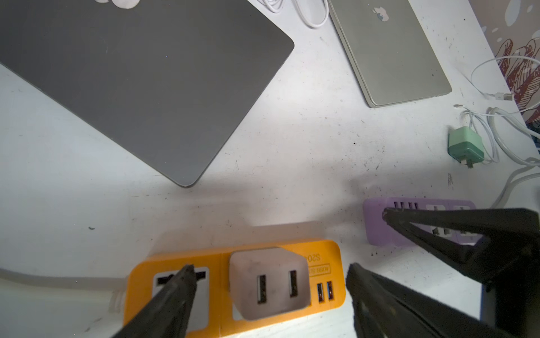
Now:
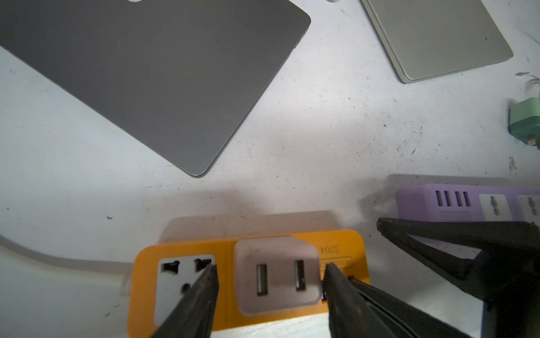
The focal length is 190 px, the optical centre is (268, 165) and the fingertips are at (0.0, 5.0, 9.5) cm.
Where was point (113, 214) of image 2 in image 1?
[96, 224]
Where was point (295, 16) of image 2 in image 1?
[280, 39]
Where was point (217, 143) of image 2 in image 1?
[207, 154]
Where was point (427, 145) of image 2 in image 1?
[388, 162]
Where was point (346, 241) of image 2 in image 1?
[325, 250]
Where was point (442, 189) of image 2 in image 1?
[398, 200]
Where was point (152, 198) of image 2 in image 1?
[138, 207]
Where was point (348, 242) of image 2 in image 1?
[326, 250]
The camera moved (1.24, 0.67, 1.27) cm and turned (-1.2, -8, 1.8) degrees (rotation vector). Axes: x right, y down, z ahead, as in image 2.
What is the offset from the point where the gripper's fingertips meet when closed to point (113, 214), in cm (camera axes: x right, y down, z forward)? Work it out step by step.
Same point in image 1: (96, 224)
Lens distortion: small
Without the rotation = (96, 224) rotated by (1.2, 8, -1.8) degrees = (142, 218)
Disparity in x = 142 - 113 = 29 px
Pixels from centre = 142 - 268 = -126 px
Depth = (focal length * move right - pixels from centre * move ahead) / disparity = (190 * 1.24 - (-126) * 1.27) / 29 = (235.6 - (-160.02)) / 29 = 395.62 / 29 = 13.6 cm
Right of the camera ≈ -11.1 cm
Down from the camera ≈ 3.3 cm
From the fingertips = (right, down, depth) - fingertips = (-11.1, 3.3, 13.6) - (0.0, 5.0, 9.5) = (-11.1, -1.7, 4.1) cm
Between the fingers? no
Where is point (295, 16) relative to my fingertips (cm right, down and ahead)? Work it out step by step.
Same point in image 1: (280, 39)
Lens distortion: small
Without the rotation = (280, 39) rotated by (1.2, 8, -1.8) degrees = (303, 30)
Disparity in y = 30 - 16 = 14 px
Pixels from centre = 30 - 165 = -135 px
Depth = (focal length * move down - pixels from centre * move ahead) / disparity = (190 * 0.67 - (-135) * 1.27) / 14 = (127.3 - (-171.45)) / 14 = 298.75 / 14 = 21.3 cm
Right of the camera ≈ 3.0 cm
Down from the camera ≈ -15.7 cm
From the fingertips = (right, down, depth) - fingertips = (3.0, -15.7, 21.3) - (0.0, 5.0, 9.5) = (3.0, -20.7, 11.8) cm
Between the fingers? no
